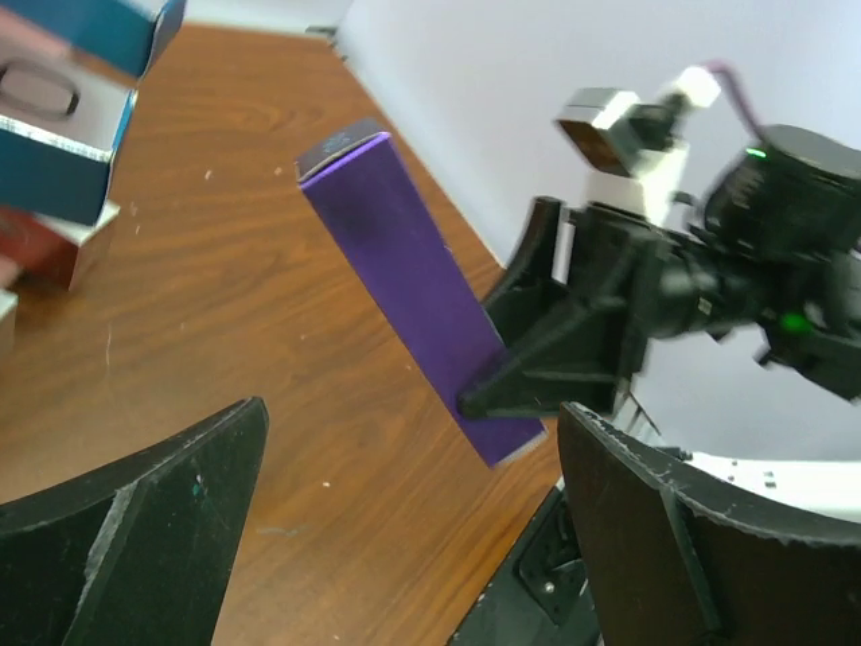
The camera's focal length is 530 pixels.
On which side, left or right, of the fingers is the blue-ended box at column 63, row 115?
left
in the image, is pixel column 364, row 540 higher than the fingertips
no
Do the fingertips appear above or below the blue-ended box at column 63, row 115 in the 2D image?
below
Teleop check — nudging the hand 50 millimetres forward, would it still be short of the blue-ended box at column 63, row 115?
yes
